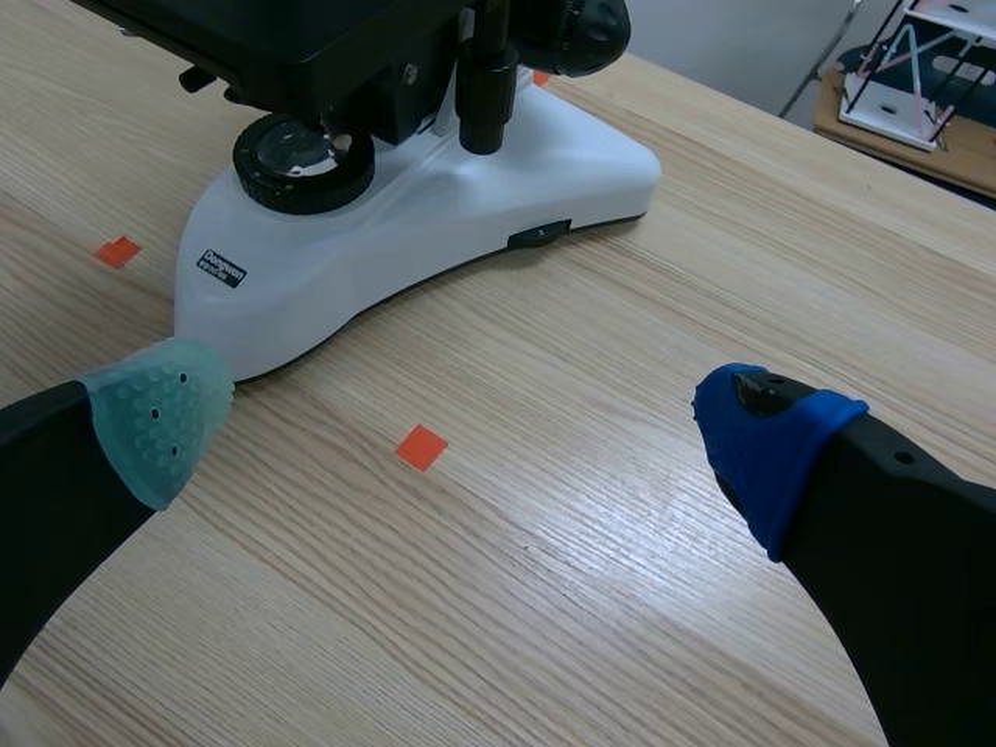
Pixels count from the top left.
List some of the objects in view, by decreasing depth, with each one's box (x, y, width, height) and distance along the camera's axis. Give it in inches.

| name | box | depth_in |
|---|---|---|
| white metal rack | [839, 0, 157, 151] | 38.5 |
| orange tape square | [96, 237, 44, 32] | 13.7 |
| orange tape square | [397, 425, 51, 47] | 12.0 |
| white and black microscope | [75, 0, 585, 381] | 12.0 |

